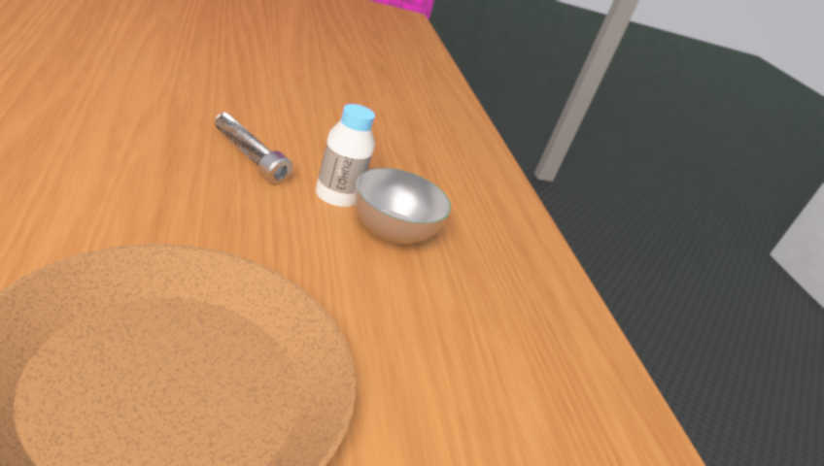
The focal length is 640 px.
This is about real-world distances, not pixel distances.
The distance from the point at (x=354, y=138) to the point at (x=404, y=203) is 89 mm.
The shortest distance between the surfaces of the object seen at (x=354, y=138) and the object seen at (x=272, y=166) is 26 mm.
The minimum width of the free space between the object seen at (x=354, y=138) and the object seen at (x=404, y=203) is 5 mm.
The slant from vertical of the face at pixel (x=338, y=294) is 90 deg.
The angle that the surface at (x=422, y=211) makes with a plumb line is 37 deg.
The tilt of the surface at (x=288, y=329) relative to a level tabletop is 39 deg.
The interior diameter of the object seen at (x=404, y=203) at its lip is 89 mm.
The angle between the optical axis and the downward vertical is 58 deg.
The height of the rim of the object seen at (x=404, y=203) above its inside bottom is 37 mm.
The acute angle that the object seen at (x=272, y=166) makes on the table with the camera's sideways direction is 45 deg.
